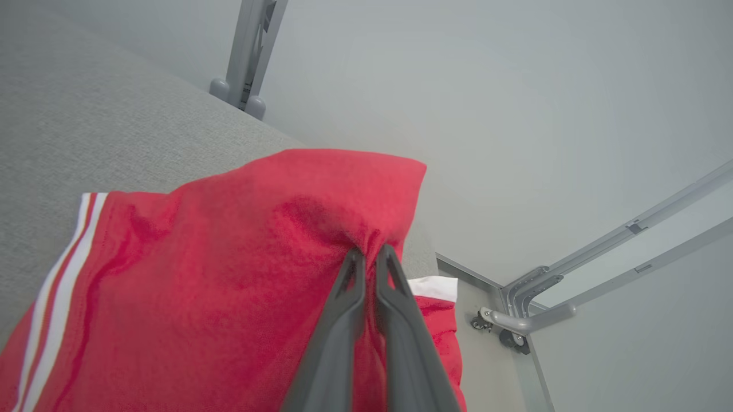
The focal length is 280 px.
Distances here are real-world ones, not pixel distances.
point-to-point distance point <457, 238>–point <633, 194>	444 millimeters
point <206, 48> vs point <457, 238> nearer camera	Point <206, 48>
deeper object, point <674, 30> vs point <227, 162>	Point <674, 30>
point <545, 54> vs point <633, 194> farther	Point <633, 194>
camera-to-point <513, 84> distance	554 millimeters
